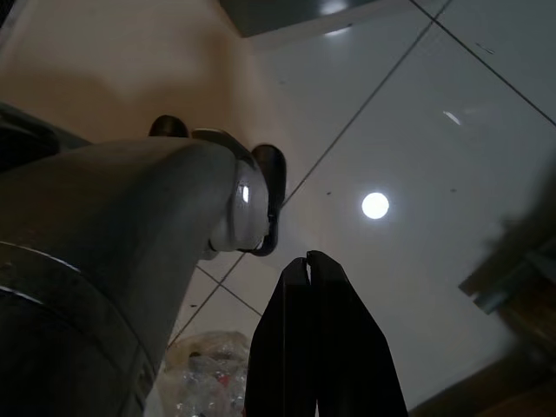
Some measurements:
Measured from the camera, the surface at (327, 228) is 63.5 cm away.
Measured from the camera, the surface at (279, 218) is 63.5 cm away.
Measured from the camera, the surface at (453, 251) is 63.7 cm away.
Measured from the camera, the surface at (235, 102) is 59.3 cm away.
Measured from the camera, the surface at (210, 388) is 65.4 cm away.
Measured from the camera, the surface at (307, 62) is 57.7 cm away.
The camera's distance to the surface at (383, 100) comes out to 58.2 cm.
